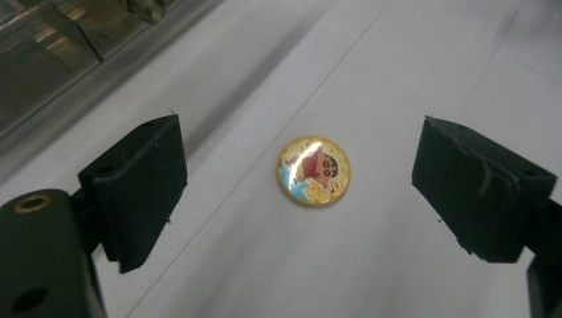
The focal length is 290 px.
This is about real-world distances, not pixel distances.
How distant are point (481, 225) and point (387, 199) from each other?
10.2cm

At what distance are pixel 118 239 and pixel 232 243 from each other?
0.300 ft

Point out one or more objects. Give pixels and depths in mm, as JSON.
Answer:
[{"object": "badge", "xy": [314, 171], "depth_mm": 168}]

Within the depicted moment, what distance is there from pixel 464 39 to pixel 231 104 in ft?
0.641

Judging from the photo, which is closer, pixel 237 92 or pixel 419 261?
pixel 419 261

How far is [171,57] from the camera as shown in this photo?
20.0cm

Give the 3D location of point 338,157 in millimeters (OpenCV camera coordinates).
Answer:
(35, -1, 174)

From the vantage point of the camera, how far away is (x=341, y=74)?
205 millimetres

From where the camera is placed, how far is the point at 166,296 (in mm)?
143

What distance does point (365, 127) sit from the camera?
0.190 meters

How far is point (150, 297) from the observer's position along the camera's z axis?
142mm

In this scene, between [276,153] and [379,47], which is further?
[379,47]

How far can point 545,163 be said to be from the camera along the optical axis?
0.191 metres

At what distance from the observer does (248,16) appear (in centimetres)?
22.0

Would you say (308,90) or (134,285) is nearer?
(134,285)

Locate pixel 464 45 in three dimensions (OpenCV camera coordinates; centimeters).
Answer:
(14.6, -9.1, 22.7)

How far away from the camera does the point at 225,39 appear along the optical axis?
0.687 ft

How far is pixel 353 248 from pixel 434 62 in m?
0.156
